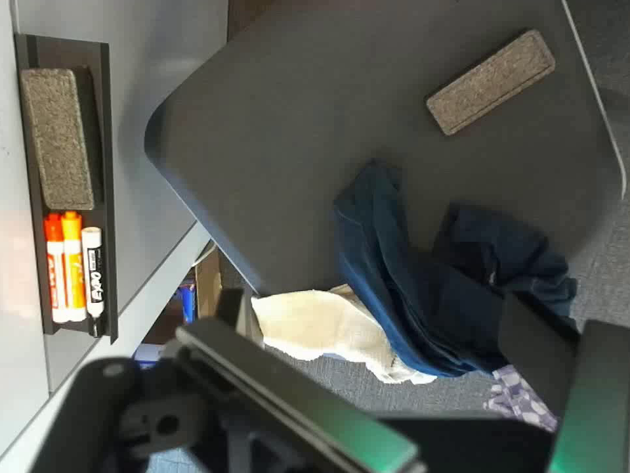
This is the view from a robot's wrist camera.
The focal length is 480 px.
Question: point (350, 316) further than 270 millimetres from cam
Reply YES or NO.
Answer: YES

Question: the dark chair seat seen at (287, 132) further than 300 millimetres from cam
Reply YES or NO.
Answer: YES

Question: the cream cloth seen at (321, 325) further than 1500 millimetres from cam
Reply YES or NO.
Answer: NO

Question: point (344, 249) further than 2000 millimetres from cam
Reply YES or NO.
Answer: NO

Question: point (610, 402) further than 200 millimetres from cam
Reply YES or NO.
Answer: NO

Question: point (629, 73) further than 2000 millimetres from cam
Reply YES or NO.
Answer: NO

